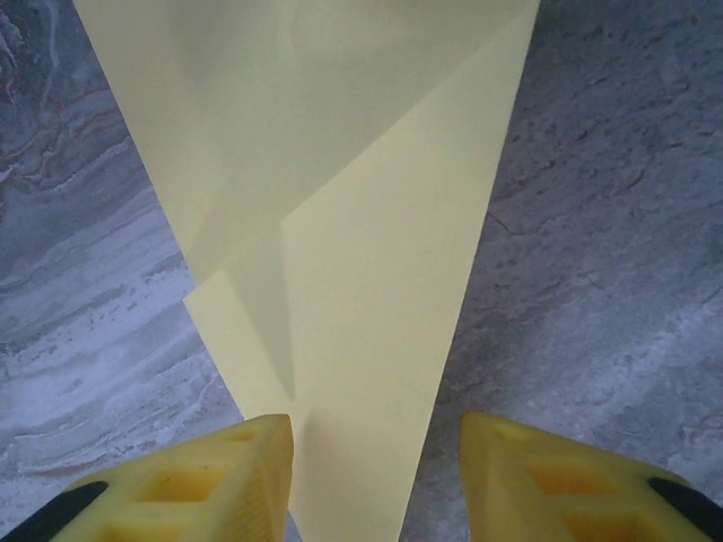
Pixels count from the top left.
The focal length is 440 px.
The distance from the camera to point (526, 131) is 11.1 cm.
Point (226, 113) has a depth from the camera of 11.8 cm.
From point (526, 131) to point (424, 495) it is 9.6 cm.
The photo places point (424, 495) at a depth of 11.2 cm.
The straight-line distance between point (226, 113) and point (517, 392) is 10.4 cm.
Along the camera's viewing axis, point (416, 117) is 11.1 cm out.
Point (517, 392) sits 11.0 cm from the camera.
Between point (416, 117) and point (412, 360), the distance is 6.1 cm.
